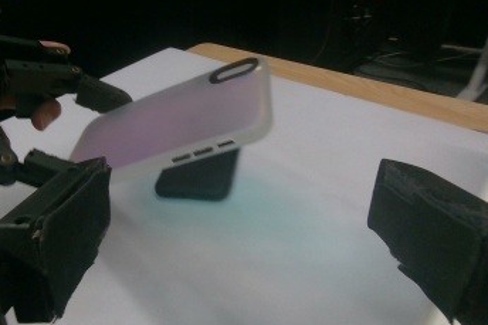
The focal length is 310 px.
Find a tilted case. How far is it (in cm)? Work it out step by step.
Location: (182, 125)
Endpoints: (84, 160), (270, 92)
Size in the image = sqrt((270 - 84)^2 + (160 - 92)^2) = 198 px
True size: about 12.1 cm
Depth = focal length * true size / size in the image = 310 * 12.1 / 198 = 18.9 cm
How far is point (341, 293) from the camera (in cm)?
21.5
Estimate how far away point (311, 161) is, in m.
0.33
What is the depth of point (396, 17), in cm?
180.0
